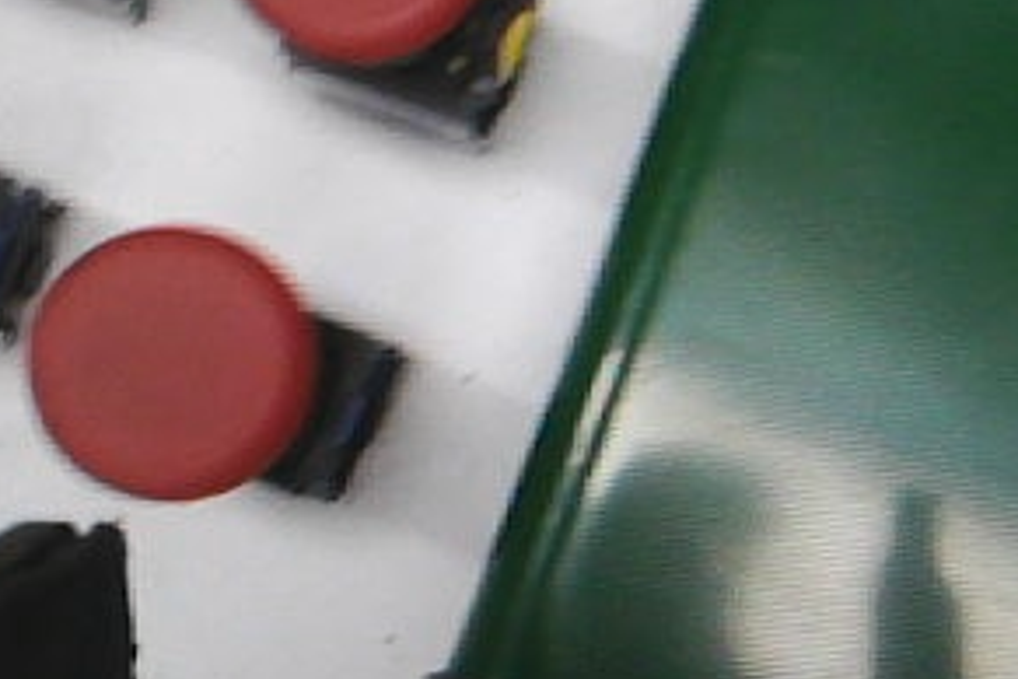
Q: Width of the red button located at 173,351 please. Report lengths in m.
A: 0.038 meters.
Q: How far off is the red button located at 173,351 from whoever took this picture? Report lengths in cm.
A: 23.3 centimeters.
